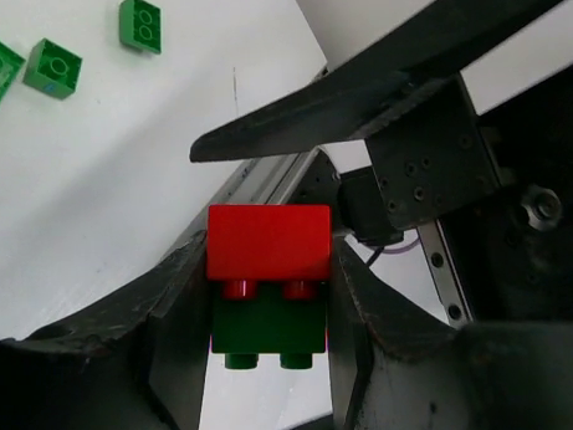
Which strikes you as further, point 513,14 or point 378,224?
point 378,224

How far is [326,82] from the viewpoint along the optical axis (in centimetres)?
14.5

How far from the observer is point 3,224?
330mm

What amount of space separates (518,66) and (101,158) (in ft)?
1.89

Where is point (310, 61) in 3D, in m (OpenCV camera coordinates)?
(0.034, -0.224, 0.701)

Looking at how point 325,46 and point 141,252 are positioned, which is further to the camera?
point 325,46

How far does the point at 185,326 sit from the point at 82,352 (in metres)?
0.05

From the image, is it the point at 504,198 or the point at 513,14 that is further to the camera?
the point at 504,198

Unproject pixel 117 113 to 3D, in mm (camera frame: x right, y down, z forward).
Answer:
(-146, -88, 419)

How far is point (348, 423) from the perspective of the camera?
94 millimetres

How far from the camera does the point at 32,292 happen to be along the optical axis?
0.34 metres

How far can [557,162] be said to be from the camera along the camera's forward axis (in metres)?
0.16

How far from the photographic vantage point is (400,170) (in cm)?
18.9

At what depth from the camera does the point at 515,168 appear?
167mm

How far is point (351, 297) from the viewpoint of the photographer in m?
0.10

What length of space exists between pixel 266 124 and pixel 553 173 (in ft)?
0.31

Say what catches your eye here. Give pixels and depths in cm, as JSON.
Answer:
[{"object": "red lego", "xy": [267, 242], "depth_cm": 12.7}]

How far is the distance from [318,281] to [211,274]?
2.8 cm
